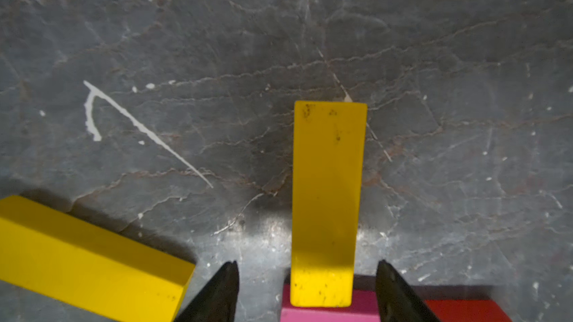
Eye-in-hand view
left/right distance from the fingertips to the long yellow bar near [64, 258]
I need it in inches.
Roughly 4.4 inches left.
